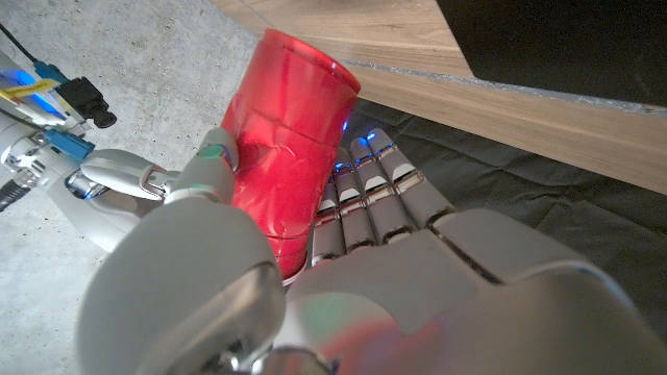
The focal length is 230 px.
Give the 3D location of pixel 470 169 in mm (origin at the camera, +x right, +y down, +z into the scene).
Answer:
(356, -56, 580)

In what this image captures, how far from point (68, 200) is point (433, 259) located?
28.2 cm

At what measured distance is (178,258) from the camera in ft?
0.177

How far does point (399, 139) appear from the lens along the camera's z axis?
725 mm

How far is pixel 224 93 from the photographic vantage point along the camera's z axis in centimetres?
79.7

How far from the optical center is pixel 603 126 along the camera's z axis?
290 mm

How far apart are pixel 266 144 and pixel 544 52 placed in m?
0.140

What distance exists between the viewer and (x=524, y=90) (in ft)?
0.993

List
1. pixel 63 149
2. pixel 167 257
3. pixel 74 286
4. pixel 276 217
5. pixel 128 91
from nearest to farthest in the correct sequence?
pixel 167 257 → pixel 276 217 → pixel 63 149 → pixel 128 91 → pixel 74 286

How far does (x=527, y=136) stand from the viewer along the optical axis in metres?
0.434

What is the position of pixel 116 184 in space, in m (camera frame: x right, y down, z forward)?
(-0.170, -0.007, 0.186)

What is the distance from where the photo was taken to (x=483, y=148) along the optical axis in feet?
1.863

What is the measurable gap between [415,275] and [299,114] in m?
0.084

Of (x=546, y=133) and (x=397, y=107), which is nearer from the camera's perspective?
(x=546, y=133)

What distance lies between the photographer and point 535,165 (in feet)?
1.634

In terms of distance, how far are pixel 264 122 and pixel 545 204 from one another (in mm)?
606

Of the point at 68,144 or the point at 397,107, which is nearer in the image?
the point at 68,144

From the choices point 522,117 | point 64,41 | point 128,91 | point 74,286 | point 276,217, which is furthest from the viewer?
point 74,286

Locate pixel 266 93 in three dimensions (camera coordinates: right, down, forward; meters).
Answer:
(-0.030, -0.044, 0.111)

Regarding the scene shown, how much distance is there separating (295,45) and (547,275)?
0.114 meters

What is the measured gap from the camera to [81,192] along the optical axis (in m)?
0.196

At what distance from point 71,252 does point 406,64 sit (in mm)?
1058
